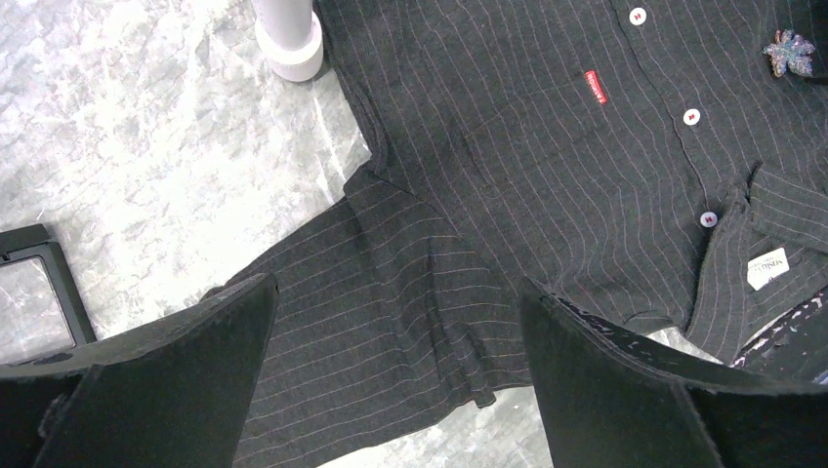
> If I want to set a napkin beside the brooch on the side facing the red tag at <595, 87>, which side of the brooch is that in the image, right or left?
Left
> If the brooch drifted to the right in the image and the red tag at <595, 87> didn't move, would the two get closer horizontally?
No
